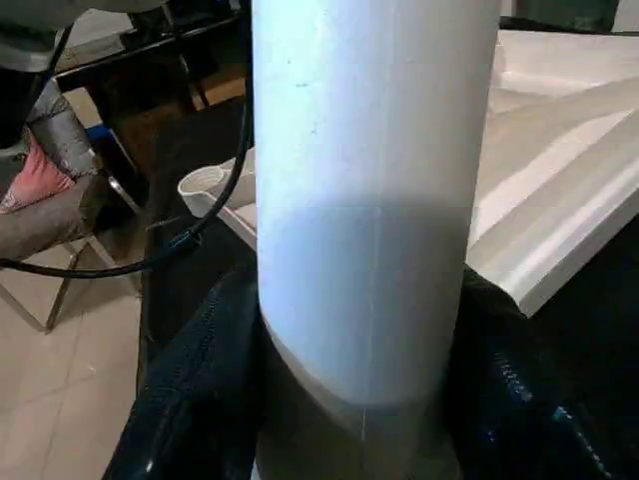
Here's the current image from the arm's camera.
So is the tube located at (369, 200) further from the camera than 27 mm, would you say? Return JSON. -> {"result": true}
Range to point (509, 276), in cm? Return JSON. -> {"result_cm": 27.3}
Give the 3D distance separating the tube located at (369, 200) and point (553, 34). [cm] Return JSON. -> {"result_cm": 64.0}
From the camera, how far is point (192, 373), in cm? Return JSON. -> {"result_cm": 6.3}
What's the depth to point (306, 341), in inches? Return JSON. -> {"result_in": 2.8}
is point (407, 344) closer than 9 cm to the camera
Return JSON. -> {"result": true}
